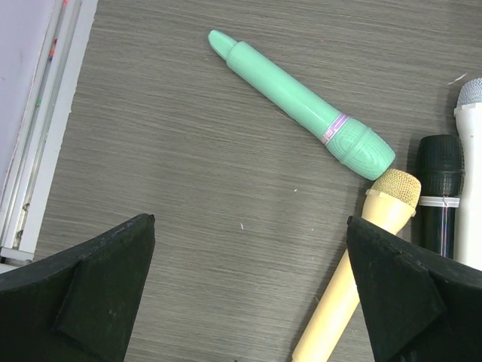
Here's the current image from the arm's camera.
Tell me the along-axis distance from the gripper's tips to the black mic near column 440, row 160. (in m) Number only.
0.138

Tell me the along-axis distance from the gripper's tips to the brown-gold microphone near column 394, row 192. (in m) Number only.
0.108

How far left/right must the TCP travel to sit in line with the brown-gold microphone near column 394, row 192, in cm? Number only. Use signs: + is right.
13.4

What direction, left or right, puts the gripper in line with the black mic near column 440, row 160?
right

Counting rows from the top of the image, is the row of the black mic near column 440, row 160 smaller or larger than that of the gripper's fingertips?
smaller

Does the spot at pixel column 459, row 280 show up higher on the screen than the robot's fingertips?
no

